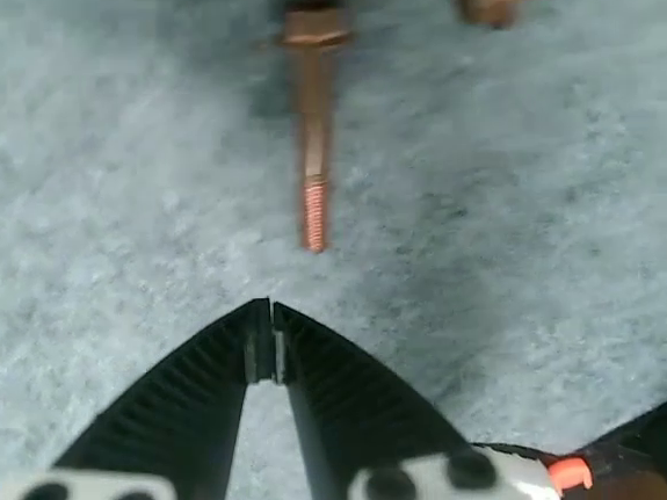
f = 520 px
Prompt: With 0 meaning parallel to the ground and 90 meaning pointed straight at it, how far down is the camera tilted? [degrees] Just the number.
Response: 56

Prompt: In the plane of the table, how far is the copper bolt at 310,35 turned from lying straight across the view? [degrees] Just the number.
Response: 86

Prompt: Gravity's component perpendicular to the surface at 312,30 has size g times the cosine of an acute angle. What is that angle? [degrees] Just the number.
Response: 6

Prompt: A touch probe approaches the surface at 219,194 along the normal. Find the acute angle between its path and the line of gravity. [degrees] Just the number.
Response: 0

